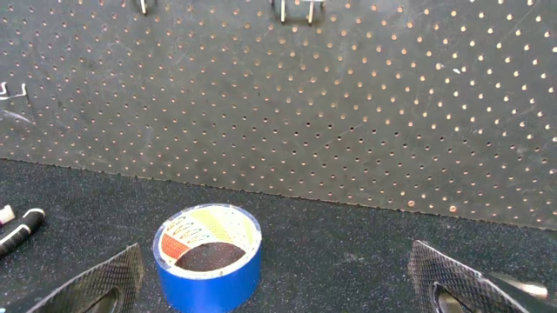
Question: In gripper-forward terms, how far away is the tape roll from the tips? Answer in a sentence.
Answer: I'd say 15.0cm.

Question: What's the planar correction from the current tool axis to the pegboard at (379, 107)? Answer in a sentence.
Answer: It's 11.0cm right and 2.5cm down in the gripper's frame.

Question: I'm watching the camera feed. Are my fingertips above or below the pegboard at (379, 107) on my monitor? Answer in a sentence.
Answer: In the picture, the fingertips are below the pegboard at (379, 107).

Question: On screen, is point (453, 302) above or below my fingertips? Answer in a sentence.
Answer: In the 2D image, point (453, 302) is below the fingertips.

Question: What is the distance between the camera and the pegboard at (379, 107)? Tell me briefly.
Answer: Maybe 31.7cm.

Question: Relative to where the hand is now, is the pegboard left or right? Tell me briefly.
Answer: Right, no doubt.

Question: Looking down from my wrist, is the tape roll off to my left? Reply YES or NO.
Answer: YES.

